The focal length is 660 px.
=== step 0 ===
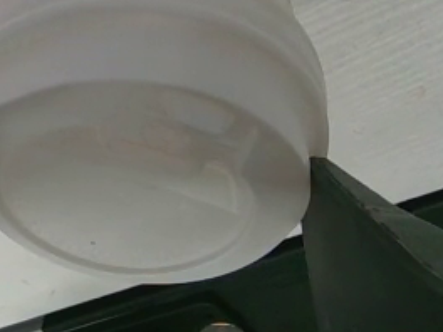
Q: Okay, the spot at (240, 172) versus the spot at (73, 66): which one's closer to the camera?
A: The spot at (73, 66).
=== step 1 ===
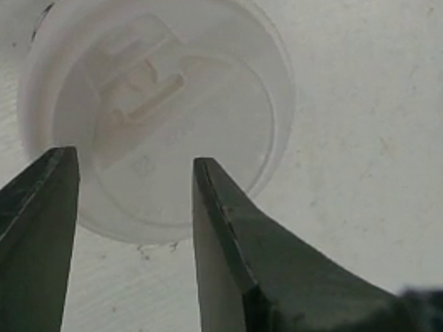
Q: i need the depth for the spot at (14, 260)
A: 0.090 m.
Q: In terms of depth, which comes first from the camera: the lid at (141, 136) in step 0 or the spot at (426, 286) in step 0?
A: The spot at (426, 286) in step 0.
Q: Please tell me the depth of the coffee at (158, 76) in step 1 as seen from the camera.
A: 0.187 m.
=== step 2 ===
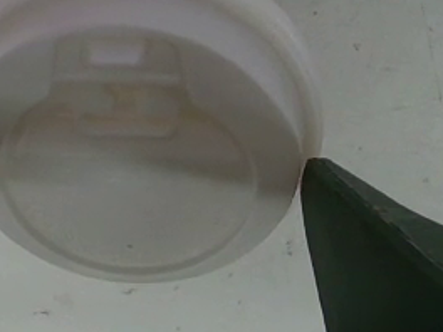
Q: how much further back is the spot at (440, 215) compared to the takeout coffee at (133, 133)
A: 0.181 m.
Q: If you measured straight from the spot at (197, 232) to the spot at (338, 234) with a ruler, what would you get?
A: 0.049 m.
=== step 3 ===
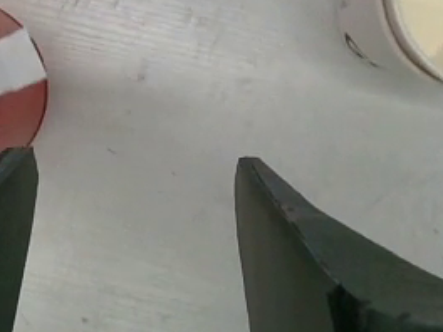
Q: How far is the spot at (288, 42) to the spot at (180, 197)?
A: 0.108 m.
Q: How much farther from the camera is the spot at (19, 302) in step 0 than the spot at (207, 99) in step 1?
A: 0.254 m.
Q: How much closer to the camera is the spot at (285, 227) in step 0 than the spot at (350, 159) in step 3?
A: 0.238 m.
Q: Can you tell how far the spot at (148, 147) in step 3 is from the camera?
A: 0.380 m.
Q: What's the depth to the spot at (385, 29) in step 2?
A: 0.262 m.
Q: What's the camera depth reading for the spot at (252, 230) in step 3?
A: 0.126 m.
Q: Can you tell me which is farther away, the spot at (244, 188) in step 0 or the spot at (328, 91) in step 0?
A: The spot at (328, 91) in step 0.
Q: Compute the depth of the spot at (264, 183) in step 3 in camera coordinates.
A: 0.124 m.
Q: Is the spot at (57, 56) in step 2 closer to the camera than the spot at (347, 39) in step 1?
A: Yes.
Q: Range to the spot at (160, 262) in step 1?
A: 0.356 m.
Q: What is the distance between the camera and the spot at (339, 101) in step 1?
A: 0.362 m.
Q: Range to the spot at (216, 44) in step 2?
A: 0.130 m.
